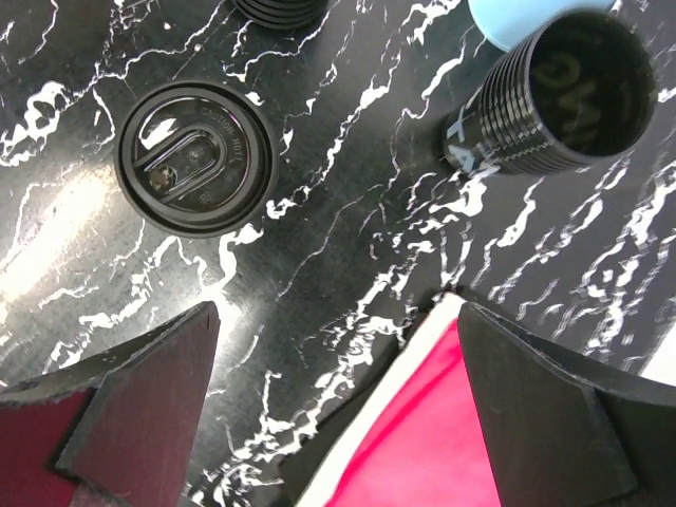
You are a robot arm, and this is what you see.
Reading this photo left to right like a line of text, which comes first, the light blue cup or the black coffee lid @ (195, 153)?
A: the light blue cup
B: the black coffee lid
B
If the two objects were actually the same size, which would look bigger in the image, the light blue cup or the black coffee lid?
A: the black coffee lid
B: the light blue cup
A
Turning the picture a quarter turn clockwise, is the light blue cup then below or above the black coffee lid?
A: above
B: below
B
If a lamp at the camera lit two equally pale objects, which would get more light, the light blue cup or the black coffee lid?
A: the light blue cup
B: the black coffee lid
B
